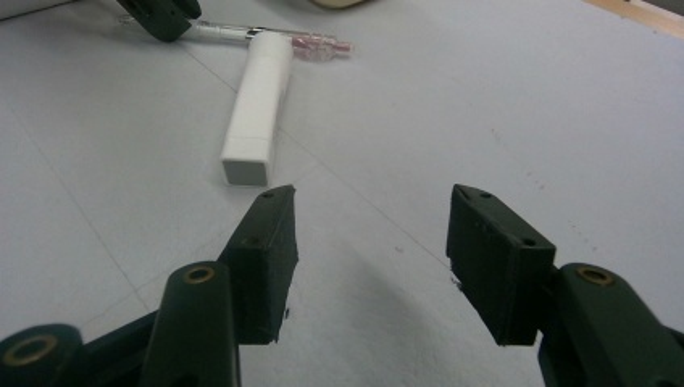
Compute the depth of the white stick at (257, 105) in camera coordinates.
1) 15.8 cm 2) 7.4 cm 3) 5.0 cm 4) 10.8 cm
1
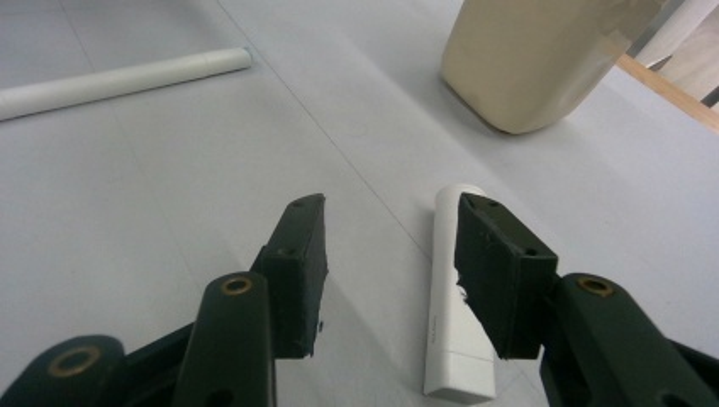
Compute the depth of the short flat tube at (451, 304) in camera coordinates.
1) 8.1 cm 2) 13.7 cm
2
